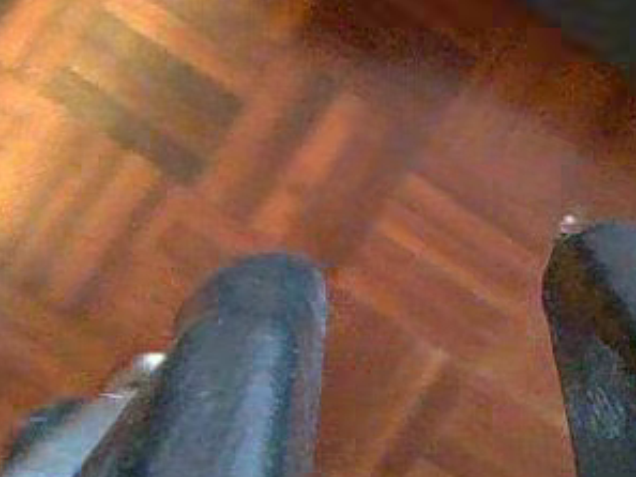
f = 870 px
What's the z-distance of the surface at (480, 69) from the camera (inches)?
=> 26.4 in
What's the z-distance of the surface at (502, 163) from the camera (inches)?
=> 26.8 in
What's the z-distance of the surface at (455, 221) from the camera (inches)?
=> 27.0 in
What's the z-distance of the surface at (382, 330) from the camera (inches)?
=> 27.1 in
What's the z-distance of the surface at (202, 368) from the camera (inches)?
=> 2.7 in
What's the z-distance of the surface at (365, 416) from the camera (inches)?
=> 27.3 in
